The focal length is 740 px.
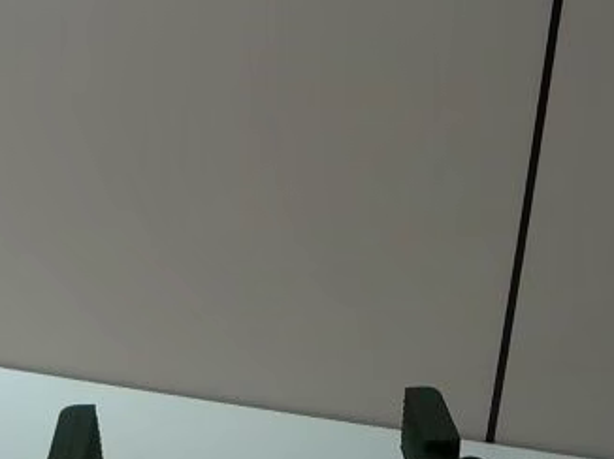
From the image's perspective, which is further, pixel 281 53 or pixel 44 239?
pixel 44 239

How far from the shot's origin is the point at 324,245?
1.335 ft

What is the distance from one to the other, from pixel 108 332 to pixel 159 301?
0.142 feet

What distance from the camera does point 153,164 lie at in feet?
1.335

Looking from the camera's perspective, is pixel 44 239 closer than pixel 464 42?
No

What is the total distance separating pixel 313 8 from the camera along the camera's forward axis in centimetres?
36.0

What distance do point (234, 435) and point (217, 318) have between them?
2.70 inches

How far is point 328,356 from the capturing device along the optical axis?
0.433 metres

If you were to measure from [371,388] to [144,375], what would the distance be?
0.141 metres

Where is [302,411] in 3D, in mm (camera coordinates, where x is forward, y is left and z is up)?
(452, 4, -109)

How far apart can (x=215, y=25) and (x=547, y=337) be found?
0.238 metres

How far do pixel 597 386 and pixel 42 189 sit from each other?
32.8cm

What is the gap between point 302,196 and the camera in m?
0.399

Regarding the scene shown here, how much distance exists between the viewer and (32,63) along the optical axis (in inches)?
15.63

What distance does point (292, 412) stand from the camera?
453 mm

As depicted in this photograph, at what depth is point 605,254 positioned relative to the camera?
383mm

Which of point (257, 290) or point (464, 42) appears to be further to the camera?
point (257, 290)

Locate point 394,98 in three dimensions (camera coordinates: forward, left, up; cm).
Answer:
(37.0, -4.2, 6.5)

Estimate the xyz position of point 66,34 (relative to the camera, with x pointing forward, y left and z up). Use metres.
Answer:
(0.388, 0.130, 0.106)

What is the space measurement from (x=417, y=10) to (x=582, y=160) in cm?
10.7

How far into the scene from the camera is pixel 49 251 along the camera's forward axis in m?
0.441
